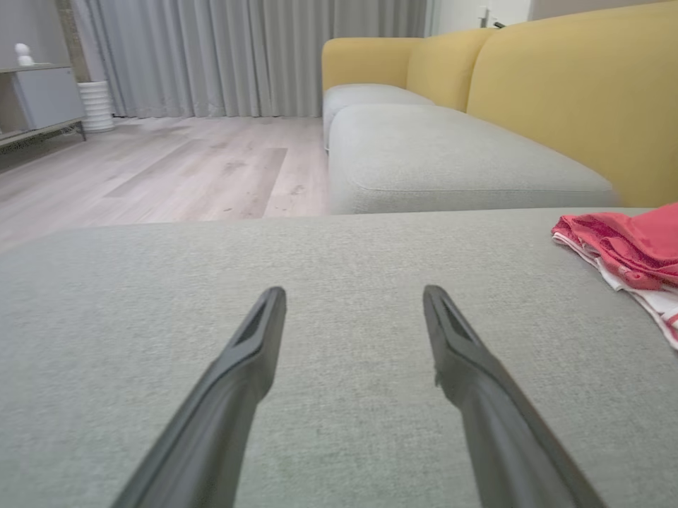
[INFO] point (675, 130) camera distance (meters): 0.58
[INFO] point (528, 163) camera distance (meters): 0.67
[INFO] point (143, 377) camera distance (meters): 0.19
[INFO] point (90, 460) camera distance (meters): 0.15
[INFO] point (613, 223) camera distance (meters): 0.26
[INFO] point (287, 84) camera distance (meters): 3.38
